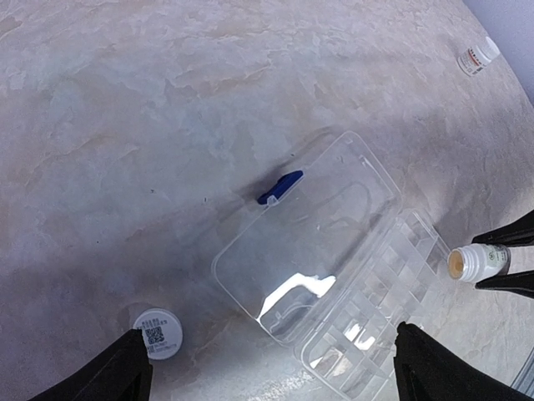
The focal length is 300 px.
Q1. In meters, what are the coordinates of the small white bottle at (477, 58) in a camera-aligned frame (x right, y down, z forward) whose origin is the gripper's fingertip point?
A1. (0.272, -0.236, 0.190)

